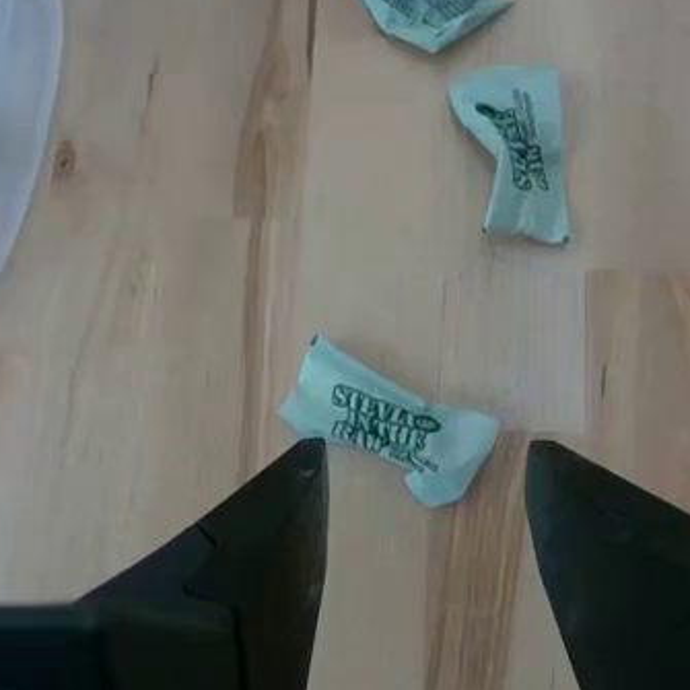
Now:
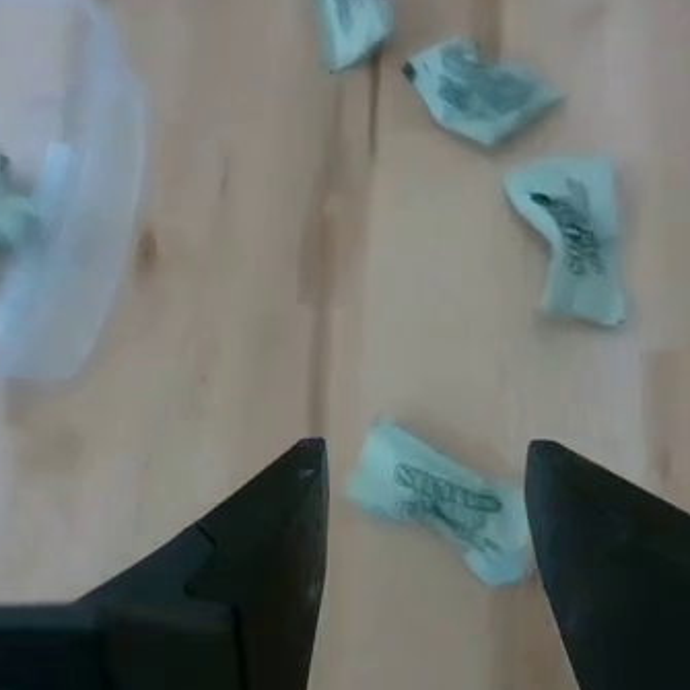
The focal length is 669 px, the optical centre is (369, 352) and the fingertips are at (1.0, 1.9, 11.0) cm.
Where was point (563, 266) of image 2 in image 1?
[509, 180]
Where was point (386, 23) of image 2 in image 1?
out of view
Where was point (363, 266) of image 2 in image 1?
[301, 180]
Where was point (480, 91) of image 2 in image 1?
out of view
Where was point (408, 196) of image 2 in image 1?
[348, 107]
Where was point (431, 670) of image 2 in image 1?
[369, 591]
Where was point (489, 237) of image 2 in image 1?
[431, 150]
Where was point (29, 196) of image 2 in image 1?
out of view
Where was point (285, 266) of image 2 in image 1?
[218, 178]
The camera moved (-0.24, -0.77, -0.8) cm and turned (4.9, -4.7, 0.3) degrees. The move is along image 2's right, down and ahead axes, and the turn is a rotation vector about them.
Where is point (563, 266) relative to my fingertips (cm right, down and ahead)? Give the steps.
Match in image 1: (509, 180)
Lens distortion: small
Corrected for the turn = (509, 180) rotated by (-4.9, 4.7, -0.3) degrees = (564, 236)
Parallax in y = 236 - 266 = -30 px
Pixels from centre = 236 - 352 = -116 px
Depth = (focal length · move down - pixels from centre · move ahead) / parallax = (669 · (-0.77) - (-116) · (-0.8)) / (-30) = (-515.13 - 92.8) / (-30) = -607.93 / (-30) = 20.3 cm
Right of the camera = (x - centre x) · depth / focal length = (563 - 369) · 20.3 / 669 = 5.9 cm
Down from the camera = (y - centre y) · depth / focal length = (266 - 352) · 20.3 / 669 = -2.6 cm
From the fingertips = (right, down, depth) - fingertips = (5.9, -2.6, 20.3) - (1.0, 1.9, 11.0) = (4.9, -4.5, 9.3) cm
Would the fingertips close on that exact spot? no
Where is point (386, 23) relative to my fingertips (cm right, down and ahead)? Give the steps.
Match in image 1: out of view, so can't triangulate
Estimated depth ≈ 24.8 cm
Right of the camera = (x - centre x) · depth / focal length = (386 - 369) · 24.8 / 669 = 0.6 cm
Down from the camera = (y - centre y) · depth / focal length = (23 - 352) · 24.8 / 669 = -12.2 cm
From the fingertips = (right, down, depth) - fingertips = (0.6, -12.2, 24.8) - (1.0, 1.9, 11.0) = (-0.4, -14.1, 13.8) cm
Would the fingertips close on that exact spot? no
